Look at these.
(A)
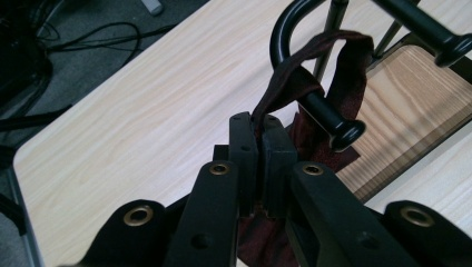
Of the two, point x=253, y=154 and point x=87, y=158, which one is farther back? Point x=87, y=158
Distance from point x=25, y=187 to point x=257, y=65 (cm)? 36.0 cm
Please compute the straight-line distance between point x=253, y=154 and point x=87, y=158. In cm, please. 31.7 cm
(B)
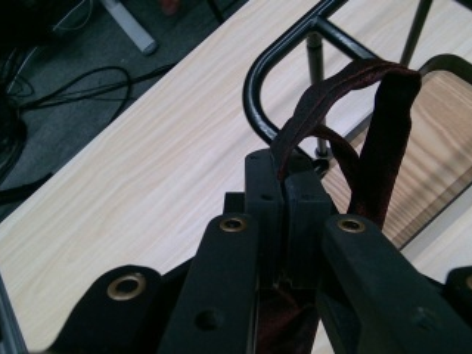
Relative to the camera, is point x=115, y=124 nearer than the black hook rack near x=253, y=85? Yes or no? No
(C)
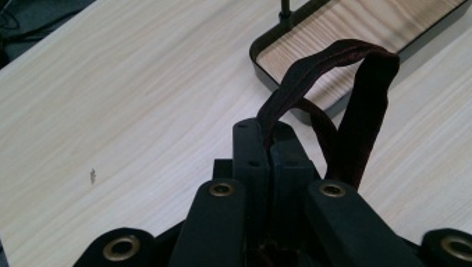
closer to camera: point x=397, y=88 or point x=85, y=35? Point x=397, y=88
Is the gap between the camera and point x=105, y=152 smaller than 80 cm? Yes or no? Yes
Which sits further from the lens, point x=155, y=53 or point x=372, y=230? Point x=155, y=53
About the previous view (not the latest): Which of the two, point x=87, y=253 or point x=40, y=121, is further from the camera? Point x=40, y=121
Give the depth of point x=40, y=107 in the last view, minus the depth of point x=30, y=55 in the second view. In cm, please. -124.2 cm
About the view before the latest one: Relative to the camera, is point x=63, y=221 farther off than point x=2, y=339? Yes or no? No
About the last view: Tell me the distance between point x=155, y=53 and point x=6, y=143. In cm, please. 20.0 cm
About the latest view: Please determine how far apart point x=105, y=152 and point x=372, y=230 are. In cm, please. 30.0 cm
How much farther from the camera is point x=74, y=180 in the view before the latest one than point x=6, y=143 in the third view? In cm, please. 5.6 cm
